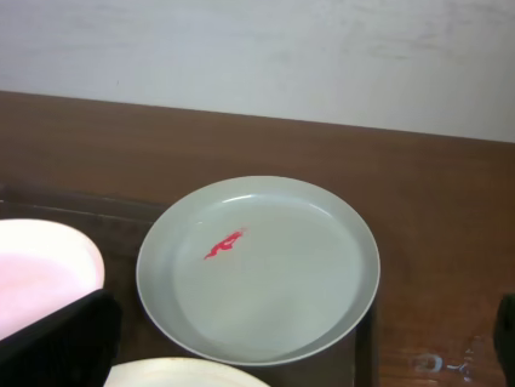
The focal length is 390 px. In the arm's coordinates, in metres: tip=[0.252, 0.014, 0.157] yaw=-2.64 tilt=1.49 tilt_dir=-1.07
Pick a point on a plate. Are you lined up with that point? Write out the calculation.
Plate: at (258, 260)
Spot straight below the gripper: below the image
Gap right in the image: about -0.031 m
Gap up in the image: about 0.185 m
Image right, in the arm's axes = (cos(yaw), sin(yaw)) = (cos(-2.64), sin(-2.64)) = (-0.877, -0.481)
Image up, in the arm's axes = (-sin(yaw), cos(yaw)) = (0.481, -0.877)
Move = gap right * image right + gap up * image up = -0.031 * (-0.877, -0.481) + 0.185 * (0.481, -0.877) = (0.116, -0.147) m
Goal = tip + move = (0.252, 0.014) + (0.116, -0.147) = (0.368, -0.133) m
Distance to move = sqrt(0.116^2 + (-0.147)^2) = 0.187 m
Lined up (within 0.02 m)? 0.187 >= 0.02, so no
